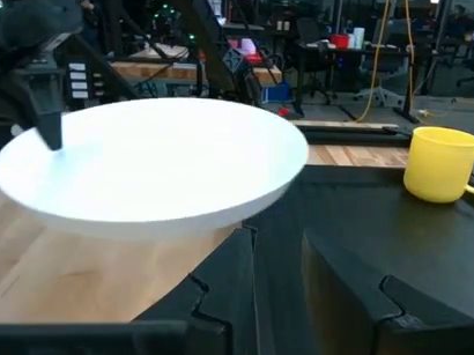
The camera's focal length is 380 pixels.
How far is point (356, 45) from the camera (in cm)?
353.4
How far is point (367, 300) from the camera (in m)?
0.065
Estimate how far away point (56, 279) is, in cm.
34.5
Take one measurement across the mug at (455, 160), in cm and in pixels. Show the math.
Physical size ≈ 10.1 cm
Endpoints: (448, 201), (461, 132)
Apparent size = √((461 - 448)² + (201 - 132)²) = 70 px
